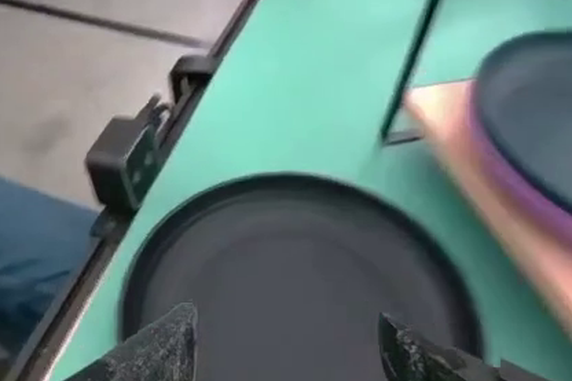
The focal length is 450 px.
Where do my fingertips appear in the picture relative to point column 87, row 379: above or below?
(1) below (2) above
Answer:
(2) above
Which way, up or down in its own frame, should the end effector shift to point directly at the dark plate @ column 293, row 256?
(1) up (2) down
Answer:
(2) down
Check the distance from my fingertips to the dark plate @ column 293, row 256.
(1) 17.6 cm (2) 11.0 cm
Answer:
(1) 17.6 cm
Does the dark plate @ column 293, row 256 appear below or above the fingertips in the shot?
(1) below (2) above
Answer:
(2) above
